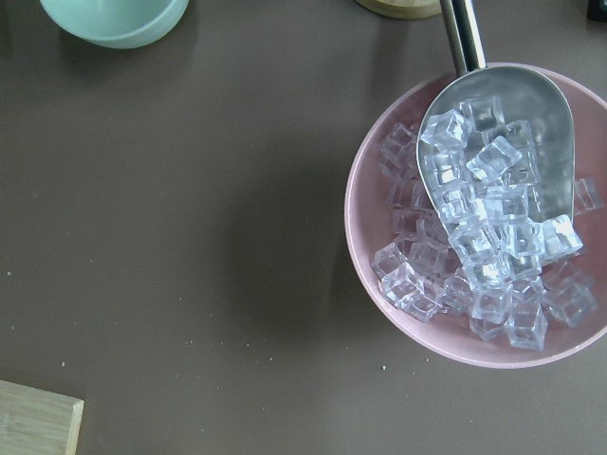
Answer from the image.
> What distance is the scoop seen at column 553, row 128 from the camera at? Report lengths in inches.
11.1 in
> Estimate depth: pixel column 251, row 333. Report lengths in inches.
15.3 in
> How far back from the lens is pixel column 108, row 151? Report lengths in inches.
16.1 in
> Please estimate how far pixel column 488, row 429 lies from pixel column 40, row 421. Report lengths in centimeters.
38.8 cm
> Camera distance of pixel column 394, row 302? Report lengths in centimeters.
31.6 cm
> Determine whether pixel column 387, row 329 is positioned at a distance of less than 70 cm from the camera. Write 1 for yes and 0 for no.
1
